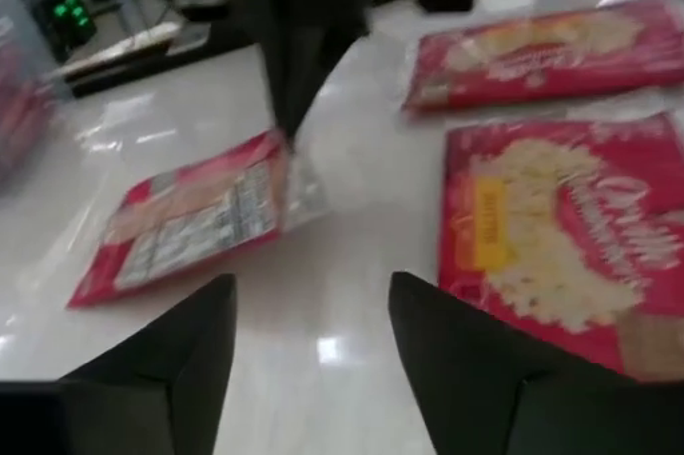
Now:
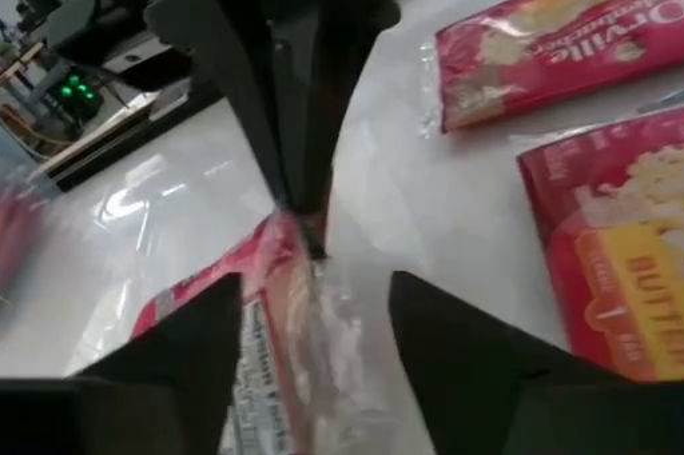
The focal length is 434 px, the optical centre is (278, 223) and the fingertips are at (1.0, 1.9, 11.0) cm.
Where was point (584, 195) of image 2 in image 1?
[475, 159]
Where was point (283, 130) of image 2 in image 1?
[290, 84]
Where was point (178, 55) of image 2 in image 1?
[224, 8]
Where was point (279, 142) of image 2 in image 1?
[285, 90]
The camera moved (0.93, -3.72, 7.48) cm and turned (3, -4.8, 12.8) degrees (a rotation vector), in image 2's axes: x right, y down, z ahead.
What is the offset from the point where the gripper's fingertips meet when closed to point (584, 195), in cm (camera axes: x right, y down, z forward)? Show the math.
Same point in image 1: (475, 159)
Lens distortion: small
Corrected for the turn = (475, 159) rotated by (-3, 4.8, -12.8) degrees = (501, 132)
Parallax in x = 501 - 584 = -83 px
Pixels from centre = 501 - 278 = 223 px
Depth = (focal length * move right - pixels from centre * move ahead) / parallax = (434 * 0.93 - 223 * 7.48) / (-83) = (403.62 - 1668.04) / (-83) = -1264.42 / (-83) = 15.2 cm
Right of the camera = (x - centre x) * depth / focal length = (584 - 278) * 15.2 / 434 = 10.7 cm
Down from the camera = (y - centre y) * depth / focal length = (195 - 223) * 15.2 / 434 = -1.0 cm
Offset = (right, down, depth) - fingertips = (10.7, -1.0, 15.2) - (1.0, 1.9, 11.0) = (9.7, -2.9, 4.2) cm
If I closed now, would that point be between the fingertips? no
